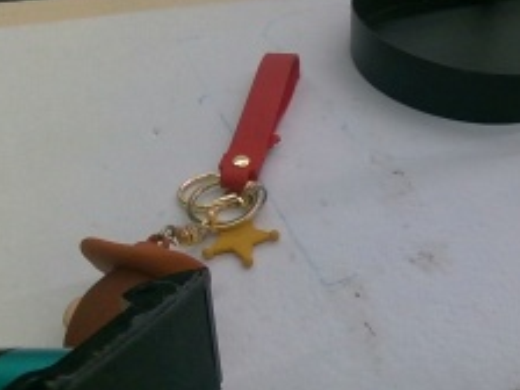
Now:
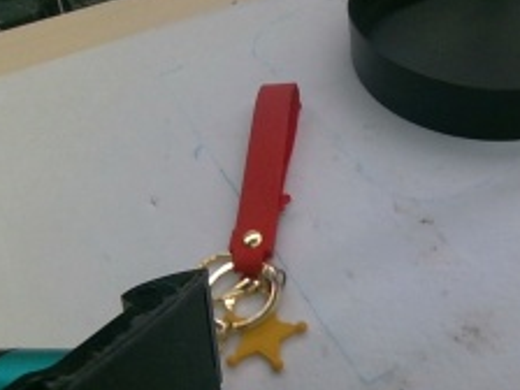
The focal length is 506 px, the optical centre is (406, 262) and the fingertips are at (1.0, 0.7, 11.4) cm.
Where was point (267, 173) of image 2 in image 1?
[262, 117]
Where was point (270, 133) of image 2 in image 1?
[269, 88]
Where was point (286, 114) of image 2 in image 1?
[286, 76]
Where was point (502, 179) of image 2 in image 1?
[470, 150]
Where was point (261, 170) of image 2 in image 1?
[256, 114]
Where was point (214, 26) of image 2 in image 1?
[232, 11]
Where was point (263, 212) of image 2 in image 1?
[254, 144]
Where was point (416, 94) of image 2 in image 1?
[403, 73]
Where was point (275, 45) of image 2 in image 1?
[284, 31]
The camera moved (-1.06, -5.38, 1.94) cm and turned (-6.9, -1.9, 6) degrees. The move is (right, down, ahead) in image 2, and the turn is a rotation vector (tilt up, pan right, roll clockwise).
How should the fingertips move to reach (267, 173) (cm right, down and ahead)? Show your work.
In image 1: (262, 117)
Lens distortion: small
Without the rotation = (262, 117) rotated by (6.9, 1.9, -6) degrees = (256, 66)
Parallax in y = 66 − 173 = -107 px
Pixels from centre = 66 − 262 = -196 px
Depth = (focal length × move down − pixels from centre × move ahead) ÷ parallax = (506 × (-5.38) − (-196) × 1.94) ÷ (-107) = (-2722.28 − (-380.24)) ÷ (-107) = -2342.04 ÷ (-107) = 21.9 cm
Right of the camera = (x − centre x) × depth ÷ focal length = (267 − 406) × 21.9 ÷ 506 = -6.0 cm
Down from the camera = (y − centre y) × depth ÷ focal length = (173 − 262) × 21.9 ÷ 506 = -3.9 cm
Offset = (right, down, depth) − fingertips = (-6.0, -3.9, 21.9) − (1.0, 0.7, 11.4) = (-7.0, -4.6, 10.5) cm
Would closing now pinch that exact spot? no
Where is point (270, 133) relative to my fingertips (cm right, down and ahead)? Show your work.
In image 1: (269, 88)
Lens distortion: small
Without the rotation = (269, 88) rotated by (6.9, 1.9, -6) degrees = (259, 34)
Parallax in y = 34 − 133 = -99 px
Pixels from centre = 34 − 262 = -228 px
Depth = (focal length × move down − pixels from centre × move ahead) ÷ parallax = (506 × (-5.38) − (-228) × 1.94) ÷ (-99) = (-2722.28 − (-442.32)) ÷ (-99) = -2279.96 ÷ (-99) = 23.0 cm
Right of the camera = (x − centre x) × depth ÷ focal length = (270 − 406) × 23.0 ÷ 506 = -6.2 cm
Down from the camera = (y − centre y) × depth ÷ focal length = (133 − 262) × 23.0 ÷ 506 = -5.9 cm
Offset = (right, down, depth) − fingertips = (-6.2, -5.9, 23.0) − (1.0, 0.7, 11.4) = (-7.2, -6.6, 11.6) cm
Would closing now pinch that exact spot? no
